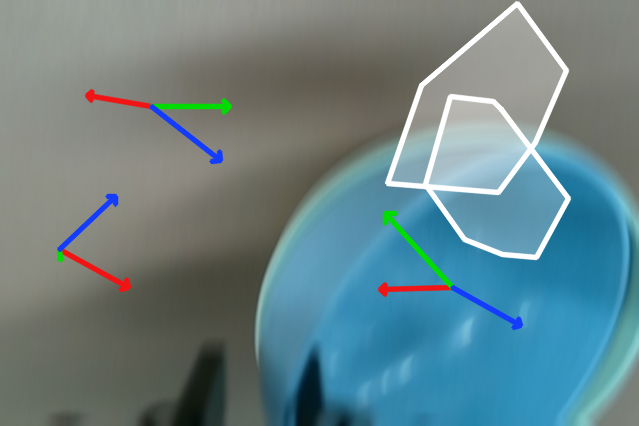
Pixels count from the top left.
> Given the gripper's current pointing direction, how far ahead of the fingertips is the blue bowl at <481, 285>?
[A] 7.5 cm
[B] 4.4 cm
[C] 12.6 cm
B
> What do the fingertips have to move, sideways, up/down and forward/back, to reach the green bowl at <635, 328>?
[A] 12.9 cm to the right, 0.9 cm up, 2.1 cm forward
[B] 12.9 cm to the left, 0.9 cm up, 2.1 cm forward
A
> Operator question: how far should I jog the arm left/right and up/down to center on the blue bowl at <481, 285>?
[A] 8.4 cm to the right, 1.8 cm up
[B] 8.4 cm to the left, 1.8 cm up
A
